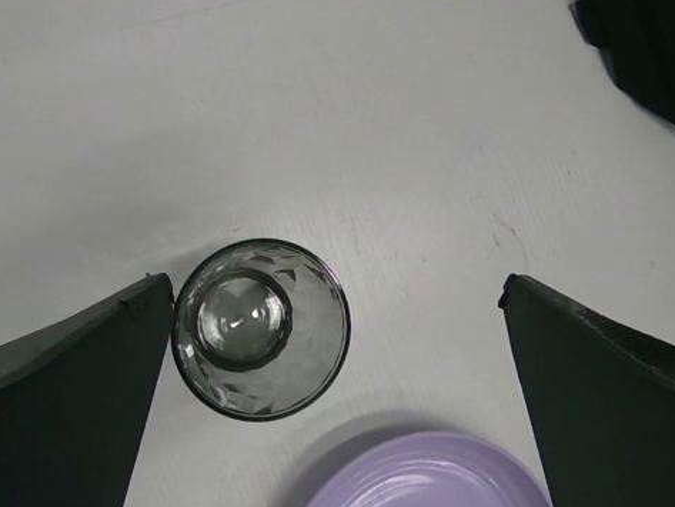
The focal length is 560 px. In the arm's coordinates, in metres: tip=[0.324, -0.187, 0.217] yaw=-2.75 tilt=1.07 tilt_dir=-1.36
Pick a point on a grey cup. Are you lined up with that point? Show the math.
Grey cup: at (261, 329)
Going straight down, the gripper lands at: (239, 299)
Error right in the image ≈ 0.014 m
Error up in the image ≈ -0.016 m
Image right, in the arm's axes = (cos(yaw), sin(yaw)) = (cos(-2.75), sin(-2.75)) = (-0.924, -0.382)
Image up, in the arm's axes = (-sin(yaw), cos(yaw)) = (0.382, -0.924)
Move = error right × image right + error up × image up = 0.014 × (-0.924, -0.382) + (-0.016) × (0.382, -0.924) = (-0.019, 0.009) m
Goal = tip + move = (0.324, -0.187) + (-0.019, 0.009) = (0.305, -0.178) m
Distance to move = √((-0.019)² + 0.009²) = 0.021 m
Lined up (within 0.02 m)? 0.021 ≥ 0.02, so no
